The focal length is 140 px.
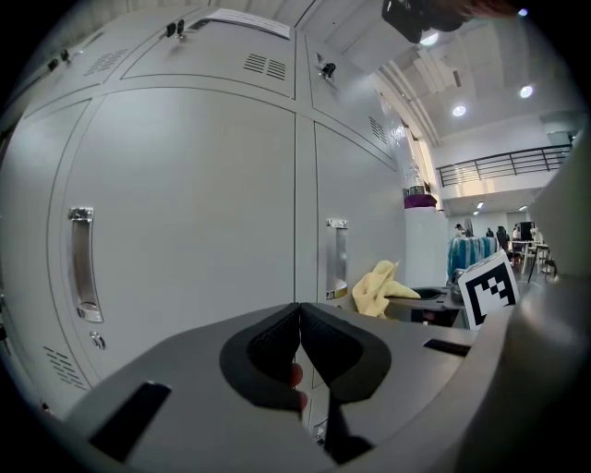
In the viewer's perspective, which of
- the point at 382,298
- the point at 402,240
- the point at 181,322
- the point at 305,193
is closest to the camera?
the point at 181,322

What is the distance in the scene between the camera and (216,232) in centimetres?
11.2

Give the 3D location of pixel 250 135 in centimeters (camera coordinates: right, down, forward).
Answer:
(-4.9, -10.8, 12.7)

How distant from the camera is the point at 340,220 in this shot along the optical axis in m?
0.18

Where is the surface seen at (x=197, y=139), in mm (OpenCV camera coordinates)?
(-95, -92, 101)

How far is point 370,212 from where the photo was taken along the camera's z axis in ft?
0.74

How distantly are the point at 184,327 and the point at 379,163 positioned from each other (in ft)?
1.32

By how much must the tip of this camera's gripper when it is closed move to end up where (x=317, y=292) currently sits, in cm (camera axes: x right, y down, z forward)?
(1.7, 1.7, 5.4)

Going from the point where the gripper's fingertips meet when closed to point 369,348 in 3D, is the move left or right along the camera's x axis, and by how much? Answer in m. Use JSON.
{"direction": "right", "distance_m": 0.025}

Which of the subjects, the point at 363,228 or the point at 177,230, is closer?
the point at 177,230

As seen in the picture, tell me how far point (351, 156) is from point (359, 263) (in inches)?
6.94

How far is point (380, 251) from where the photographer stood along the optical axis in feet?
0.79

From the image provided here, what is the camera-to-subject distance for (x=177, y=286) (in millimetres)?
94

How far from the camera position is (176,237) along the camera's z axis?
9.6 centimetres

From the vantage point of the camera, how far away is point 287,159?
148 mm

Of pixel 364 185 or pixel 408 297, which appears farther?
pixel 364 185

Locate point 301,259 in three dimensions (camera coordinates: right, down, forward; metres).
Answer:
(0.005, 0.026, 0.154)

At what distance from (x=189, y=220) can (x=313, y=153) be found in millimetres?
161

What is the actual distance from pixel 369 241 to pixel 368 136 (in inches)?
9.05

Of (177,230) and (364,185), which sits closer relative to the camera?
(177,230)

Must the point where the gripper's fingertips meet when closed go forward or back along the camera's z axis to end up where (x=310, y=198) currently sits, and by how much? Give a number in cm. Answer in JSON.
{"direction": "forward", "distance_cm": 5.2}

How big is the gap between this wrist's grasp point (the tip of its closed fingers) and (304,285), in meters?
0.04

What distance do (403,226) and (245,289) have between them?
370 mm

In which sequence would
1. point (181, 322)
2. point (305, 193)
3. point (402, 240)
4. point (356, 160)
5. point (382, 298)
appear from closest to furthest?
1. point (181, 322)
2. point (305, 193)
3. point (382, 298)
4. point (356, 160)
5. point (402, 240)

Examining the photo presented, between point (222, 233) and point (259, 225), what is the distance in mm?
35

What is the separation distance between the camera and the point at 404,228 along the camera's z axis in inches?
12.13

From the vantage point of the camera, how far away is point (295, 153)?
153 mm
